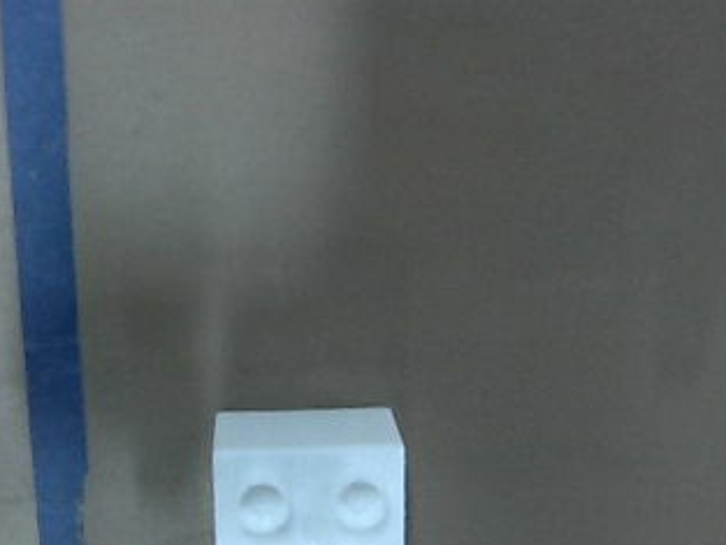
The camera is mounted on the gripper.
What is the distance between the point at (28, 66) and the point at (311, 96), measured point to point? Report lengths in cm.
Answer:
4.8 cm
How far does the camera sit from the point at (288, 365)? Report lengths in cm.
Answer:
About 19.3 cm.
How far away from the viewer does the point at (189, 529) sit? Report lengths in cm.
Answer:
It's about 19.8 cm away.
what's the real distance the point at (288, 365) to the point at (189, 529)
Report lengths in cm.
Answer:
approx 3.7 cm
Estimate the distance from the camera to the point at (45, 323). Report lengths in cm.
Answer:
It's roughly 18.7 cm from the lens.
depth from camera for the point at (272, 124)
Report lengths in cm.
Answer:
I'd say 18.3 cm.
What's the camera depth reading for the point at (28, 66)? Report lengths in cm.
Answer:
That's 17.7 cm.
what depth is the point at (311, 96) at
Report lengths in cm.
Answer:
Somewhere near 18.3 cm.
